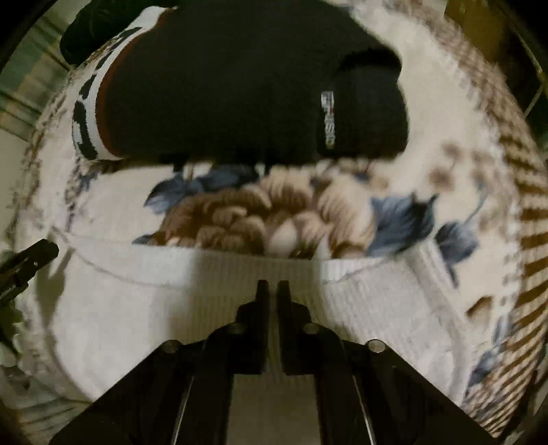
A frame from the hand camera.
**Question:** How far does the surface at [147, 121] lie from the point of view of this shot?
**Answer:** 140 millimetres

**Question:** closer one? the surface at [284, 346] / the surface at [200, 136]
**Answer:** The surface at [284, 346]

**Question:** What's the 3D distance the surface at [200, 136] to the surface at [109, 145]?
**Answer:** 119 millimetres

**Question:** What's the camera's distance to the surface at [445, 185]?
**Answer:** 130 millimetres

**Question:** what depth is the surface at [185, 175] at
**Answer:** 172 millimetres

